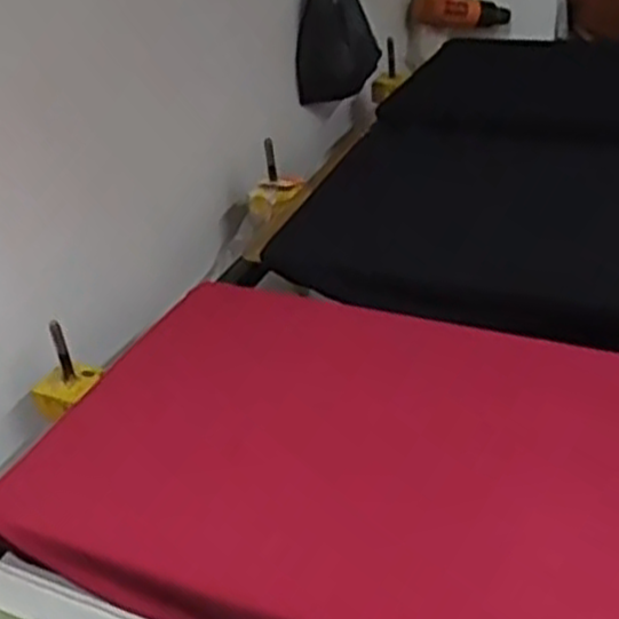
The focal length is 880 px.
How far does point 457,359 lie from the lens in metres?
0.86

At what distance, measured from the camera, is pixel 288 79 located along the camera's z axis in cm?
152.6

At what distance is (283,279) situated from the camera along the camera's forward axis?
111.7 centimetres

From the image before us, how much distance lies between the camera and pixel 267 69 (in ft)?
4.76

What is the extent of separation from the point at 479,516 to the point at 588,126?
73.2 cm

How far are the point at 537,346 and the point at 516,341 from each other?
0.070 feet

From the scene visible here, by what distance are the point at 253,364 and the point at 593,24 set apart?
1.40 metres

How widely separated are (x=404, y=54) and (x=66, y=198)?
92.9cm

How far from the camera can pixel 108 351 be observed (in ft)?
4.45

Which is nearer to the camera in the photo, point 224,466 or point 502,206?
point 224,466

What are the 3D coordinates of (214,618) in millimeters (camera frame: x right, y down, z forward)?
(-75, 245, 698)

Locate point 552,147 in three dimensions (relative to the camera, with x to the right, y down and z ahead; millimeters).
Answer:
(353, -237, 1294)

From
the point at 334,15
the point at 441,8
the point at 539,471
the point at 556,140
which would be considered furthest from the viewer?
the point at 441,8

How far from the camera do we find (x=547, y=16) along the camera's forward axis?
1.85 metres

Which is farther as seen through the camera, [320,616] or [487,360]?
[487,360]

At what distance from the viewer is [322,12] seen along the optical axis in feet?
4.75

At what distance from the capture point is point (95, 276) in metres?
1.34

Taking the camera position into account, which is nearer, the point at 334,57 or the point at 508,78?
the point at 508,78

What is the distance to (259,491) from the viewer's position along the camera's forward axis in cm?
74.2

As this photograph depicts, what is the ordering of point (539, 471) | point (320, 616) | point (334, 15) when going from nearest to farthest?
1. point (320, 616)
2. point (539, 471)
3. point (334, 15)

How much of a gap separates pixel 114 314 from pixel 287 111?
18.83 inches

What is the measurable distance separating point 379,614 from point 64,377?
0.47 meters

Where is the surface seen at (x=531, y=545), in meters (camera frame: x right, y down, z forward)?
(0.172, 0.183, 0.686)
